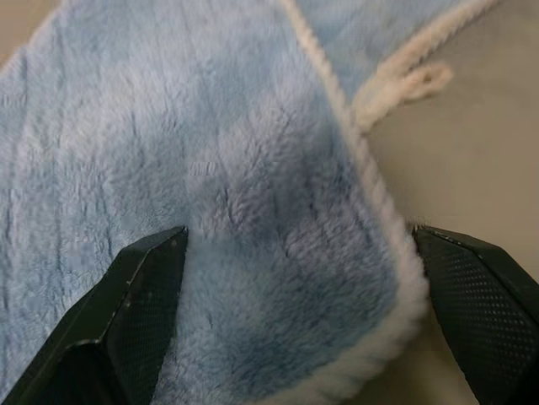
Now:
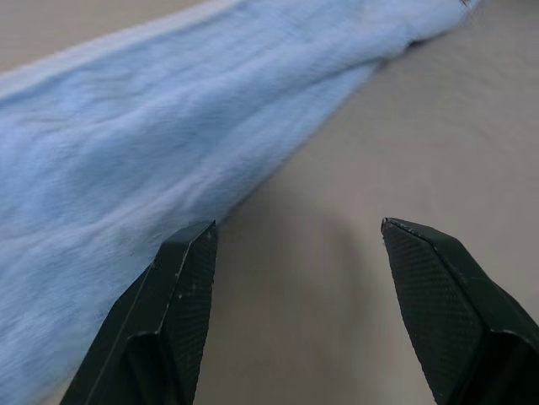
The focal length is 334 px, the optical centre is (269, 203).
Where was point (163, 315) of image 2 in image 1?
on the gripper
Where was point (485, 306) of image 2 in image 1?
on the gripper
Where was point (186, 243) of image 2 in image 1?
on the gripper
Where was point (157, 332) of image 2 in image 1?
on the gripper
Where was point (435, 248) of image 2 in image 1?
on the gripper
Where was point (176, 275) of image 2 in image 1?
on the gripper
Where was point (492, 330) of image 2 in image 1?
on the gripper
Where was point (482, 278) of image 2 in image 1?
on the gripper
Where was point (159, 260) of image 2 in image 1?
on the gripper
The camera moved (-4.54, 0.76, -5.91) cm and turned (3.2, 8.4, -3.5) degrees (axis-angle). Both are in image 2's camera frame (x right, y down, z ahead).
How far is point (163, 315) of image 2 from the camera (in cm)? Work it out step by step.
Same point in image 1: it moves with the camera, so can't triangulate
Depth by eye ~ 6.1 cm
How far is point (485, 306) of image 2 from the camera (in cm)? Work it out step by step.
Same point in image 1: it moves with the camera, so can't triangulate
Depth by eye ~ 6.1 cm
